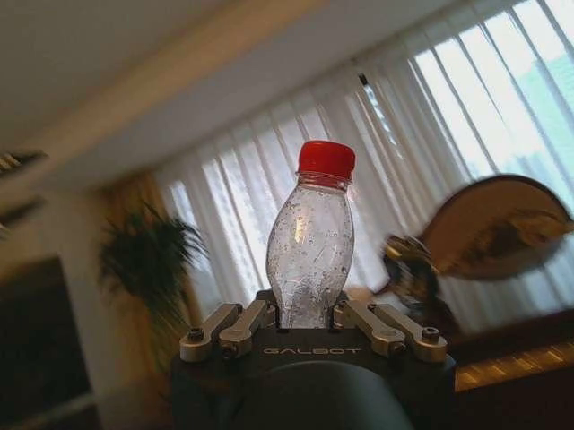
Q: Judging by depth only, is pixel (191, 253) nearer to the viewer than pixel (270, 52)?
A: Nope
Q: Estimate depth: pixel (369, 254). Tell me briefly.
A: The image puts pixel (369, 254) at a depth of 2.57 m.
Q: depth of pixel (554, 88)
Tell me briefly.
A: From the lens, pixel (554, 88) is about 2.28 m away.
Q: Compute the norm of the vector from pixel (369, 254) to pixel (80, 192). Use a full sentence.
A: Taking depth into account, pixel (369, 254) and pixel (80, 192) are 2.48 m apart.
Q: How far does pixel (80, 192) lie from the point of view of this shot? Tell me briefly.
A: Pixel (80, 192) lies at roughly 3.03 m from the camera.
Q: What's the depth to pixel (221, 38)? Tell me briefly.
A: The depth of pixel (221, 38) is 2.06 m.
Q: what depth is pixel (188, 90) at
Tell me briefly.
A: Pixel (188, 90) has a depth from the camera of 2.20 m.
